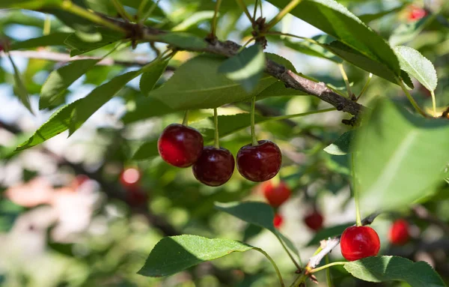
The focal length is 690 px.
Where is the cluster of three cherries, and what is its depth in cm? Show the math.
Position in the image: (217, 158)
Edge pixels: (157, 146), (280, 167)
Apparent size = √((280 − 157)² + (167 − 146)²) = 125 px
True size ≈ 5.7 cm
Depth = focal length × true size ÷ apparent size = 690 × 5.7 ÷ 125 = 31.5 cm
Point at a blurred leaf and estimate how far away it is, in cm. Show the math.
Position in the image: (77, 111)
Edge pixels: (16, 150), (138, 70)
Apparent size = √((138 − 16)² + (150 − 70)²) = 146 px
True size ≈ 6.0 cm
Depth = focal length × true size ÷ apparent size = 690 × 6.0 ÷ 146 = 28.4 cm
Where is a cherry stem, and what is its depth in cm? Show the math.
Position in the image: (355, 192)
Edge pixels: (352, 151), (358, 225)
Apparent size = √((358 − 352)² + (225 − 151)²) = 74 px
True size ≈ 3.5 cm
Depth = focal length × true size ÷ apparent size = 690 × 3.5 ÷ 74 = 32.6 cm
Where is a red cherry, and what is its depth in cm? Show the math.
Position in the image: (259, 161)
Edge pixels: (237, 168), (280, 154)
Apparent size = √((280 − 237)² + (168 − 154)²) = 45 px
True size ≈ 2.1 cm
Depth = focal length × true size ÷ apparent size = 690 × 2.1 ÷ 45 = 32.2 cm
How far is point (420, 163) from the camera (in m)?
0.21
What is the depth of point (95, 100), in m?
0.28
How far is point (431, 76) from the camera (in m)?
0.32
